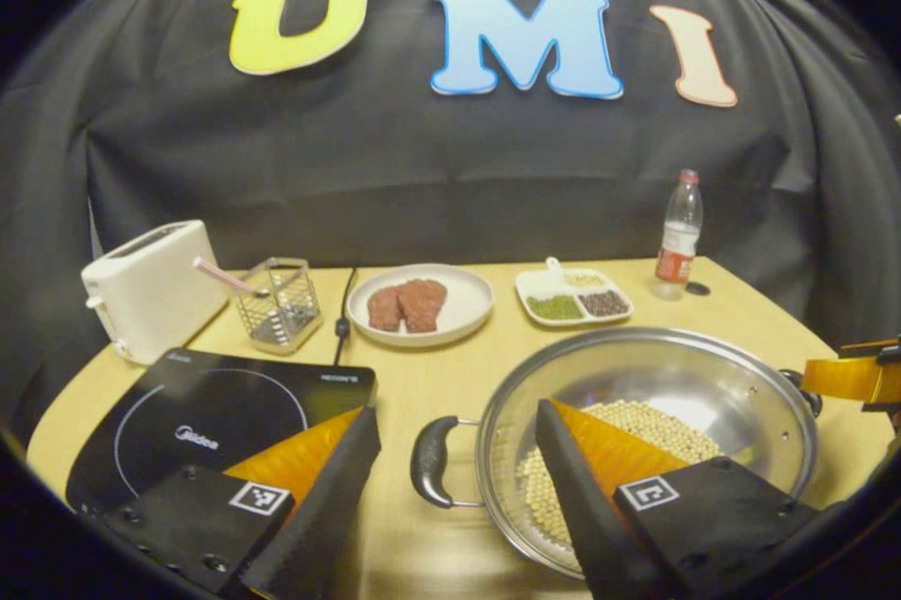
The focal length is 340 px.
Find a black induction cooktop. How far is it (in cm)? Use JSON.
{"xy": [212, 406], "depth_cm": 23.8}
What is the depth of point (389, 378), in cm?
37.1
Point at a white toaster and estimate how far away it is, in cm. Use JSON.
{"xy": [176, 295], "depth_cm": 39.5}
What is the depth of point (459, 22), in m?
0.487
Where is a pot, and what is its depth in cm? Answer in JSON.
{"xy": [675, 369], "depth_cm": 27.5}
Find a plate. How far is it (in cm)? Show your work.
Pixel: (470, 301)
Opposite edges: (347, 305), (492, 305)
Size in pixels = 492 - 347 = 145 px
Physical size: about 22.4 cm
Distance = focal length * physical size / size in pixels = 340 * 22.4 / 145 = 52.5 cm
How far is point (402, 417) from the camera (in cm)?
31.2
